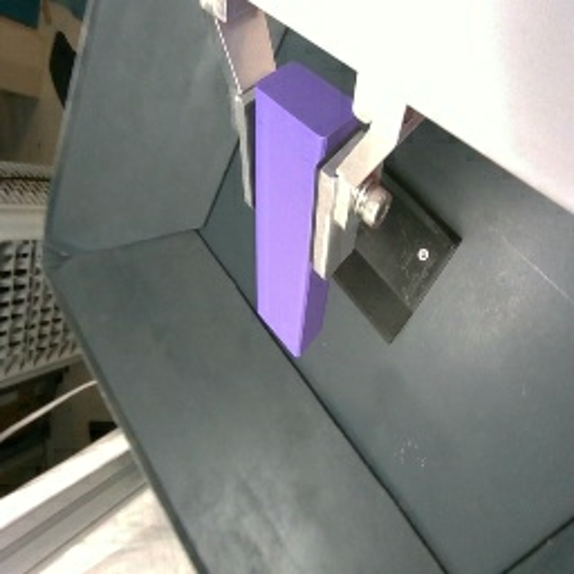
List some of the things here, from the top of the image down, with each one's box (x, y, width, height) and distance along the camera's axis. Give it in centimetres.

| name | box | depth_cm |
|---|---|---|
| dark gray bin | [45, 0, 529, 574] | 38.9 |
| black plastic part | [334, 177, 126, 166] | 39.5 |

